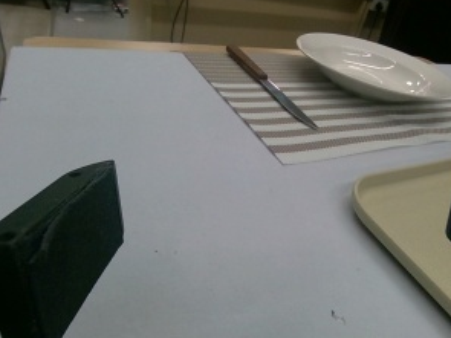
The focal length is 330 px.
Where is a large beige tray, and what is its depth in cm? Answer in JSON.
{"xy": [402, 196], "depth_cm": 25.1}
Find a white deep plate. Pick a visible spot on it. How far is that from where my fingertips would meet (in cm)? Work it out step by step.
Where the fingertips would meet: pixel (278, 172), depth ≈ 11.2 cm
White deep plate: pixel (376, 71), depth ≈ 48.8 cm
Ahead = object depth - fingertip depth = 48.8 - 11.2 = 37.6 cm
Right of the fingertips ≈ 17.8 cm
Down from the fingertips ≈ -14.4 cm
Total distance = √(ahead² + right² + down²) = √(37.6² + 17.8² + (-14.4)²) = 44.0 cm
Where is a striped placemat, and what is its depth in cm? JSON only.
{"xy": [363, 124], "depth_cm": 35.2}
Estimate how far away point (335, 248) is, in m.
0.200
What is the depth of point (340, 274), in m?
0.186
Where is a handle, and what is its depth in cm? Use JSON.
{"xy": [239, 55], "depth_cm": 42.6}
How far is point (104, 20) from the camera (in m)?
2.666
